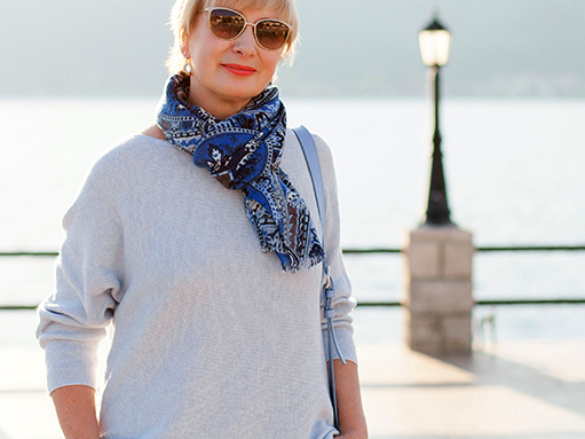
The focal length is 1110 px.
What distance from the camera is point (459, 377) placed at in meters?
7.39

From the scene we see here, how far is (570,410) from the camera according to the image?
649 centimetres

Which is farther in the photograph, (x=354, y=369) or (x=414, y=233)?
(x=414, y=233)

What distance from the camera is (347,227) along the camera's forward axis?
50316mm

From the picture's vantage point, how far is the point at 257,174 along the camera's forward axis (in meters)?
1.77

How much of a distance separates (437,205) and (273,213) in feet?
21.8

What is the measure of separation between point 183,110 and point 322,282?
1.33ft

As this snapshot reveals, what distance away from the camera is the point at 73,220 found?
182 cm

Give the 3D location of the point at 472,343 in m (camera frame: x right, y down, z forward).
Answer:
(1.36, 0.93, 8.36)

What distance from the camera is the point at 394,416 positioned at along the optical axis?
6383 mm

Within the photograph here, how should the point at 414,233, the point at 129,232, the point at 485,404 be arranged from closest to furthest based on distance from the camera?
the point at 129,232 < the point at 485,404 < the point at 414,233

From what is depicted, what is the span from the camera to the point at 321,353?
1.90 m

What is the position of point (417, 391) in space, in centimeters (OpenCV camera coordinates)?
(79, 108, 699)

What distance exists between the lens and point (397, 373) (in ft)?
24.6

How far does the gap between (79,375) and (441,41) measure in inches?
278

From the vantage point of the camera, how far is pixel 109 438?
1836 millimetres

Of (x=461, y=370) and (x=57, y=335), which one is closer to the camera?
(x=57, y=335)

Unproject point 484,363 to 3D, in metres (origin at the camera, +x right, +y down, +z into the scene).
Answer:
(1.35, 1.01, 7.77)

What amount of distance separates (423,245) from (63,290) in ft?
21.0

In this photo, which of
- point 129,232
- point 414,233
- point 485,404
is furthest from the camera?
point 414,233

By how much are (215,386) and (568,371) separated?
6163 mm

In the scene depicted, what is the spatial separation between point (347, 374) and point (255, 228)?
391 millimetres
